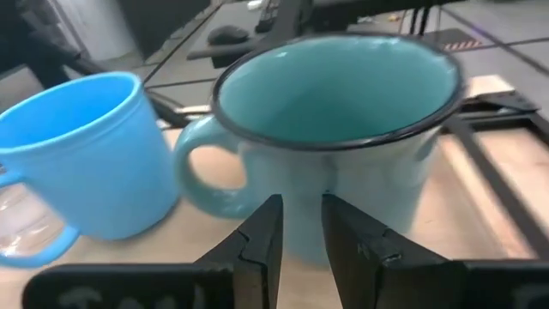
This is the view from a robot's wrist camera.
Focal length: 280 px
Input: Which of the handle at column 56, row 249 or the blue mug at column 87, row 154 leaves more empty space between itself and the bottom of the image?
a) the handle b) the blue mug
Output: b)
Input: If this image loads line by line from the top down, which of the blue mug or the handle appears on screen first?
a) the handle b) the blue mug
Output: b)
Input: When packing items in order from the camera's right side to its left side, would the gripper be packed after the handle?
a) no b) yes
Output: a)
